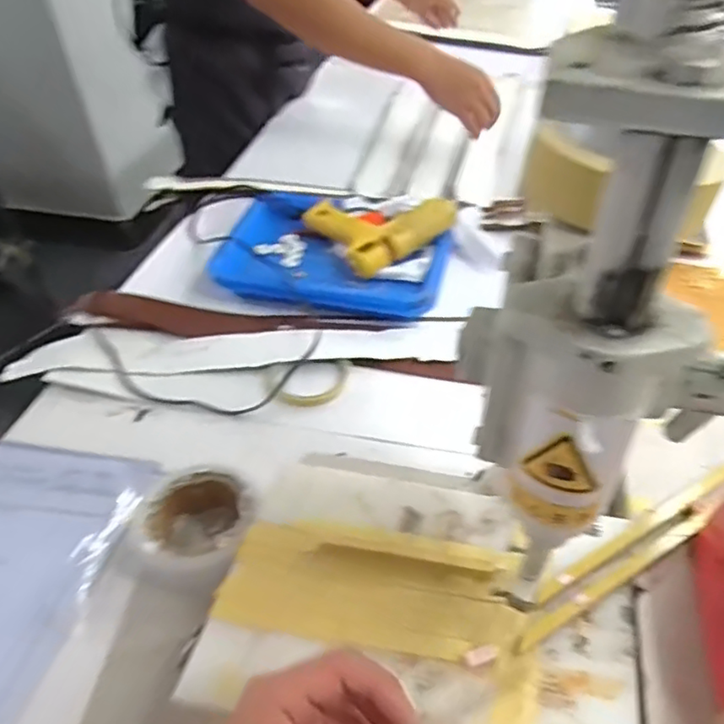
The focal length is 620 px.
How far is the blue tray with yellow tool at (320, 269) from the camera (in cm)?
81.4
